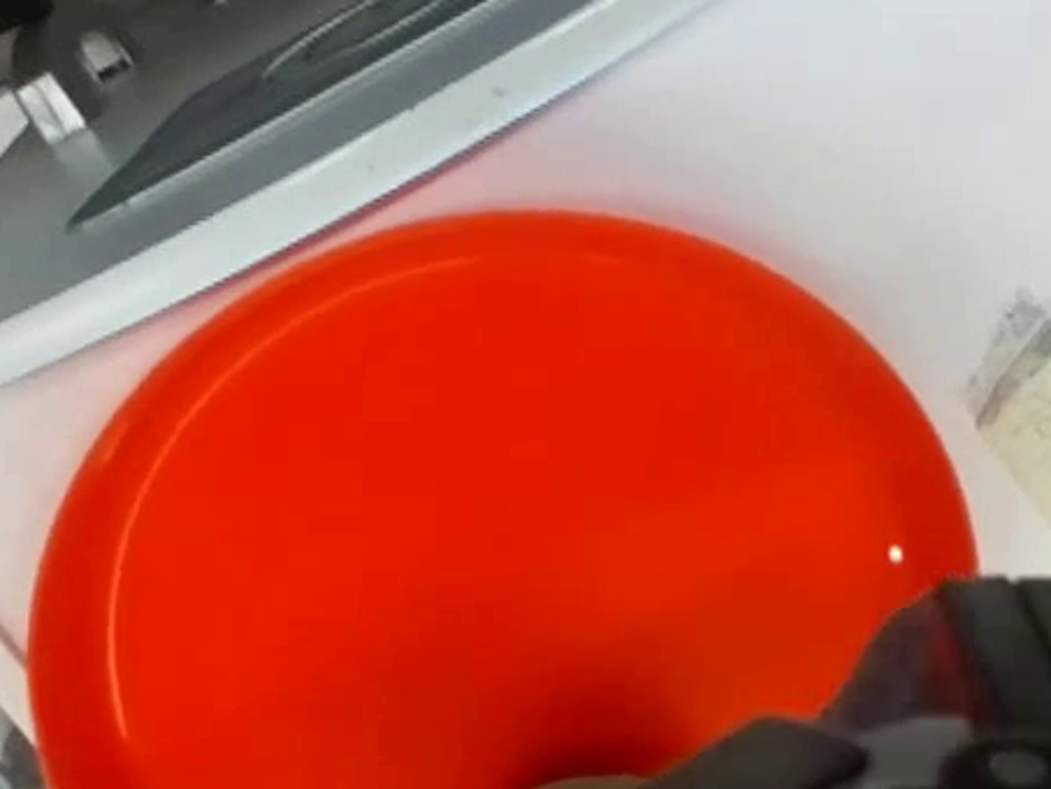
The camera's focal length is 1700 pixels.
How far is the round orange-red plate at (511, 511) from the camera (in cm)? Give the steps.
True size ≈ 17.3 cm
Edges: (44, 760), (850, 329)
Size in the image = √((850 − 44)² + (760 − 329)²) = 914 px
Depth = focal length × true size / size in the image = 1700 × 17.3 / 914 = 32.2 cm
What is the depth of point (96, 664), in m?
0.33
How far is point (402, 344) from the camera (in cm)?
31.5
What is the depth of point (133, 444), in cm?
30.7
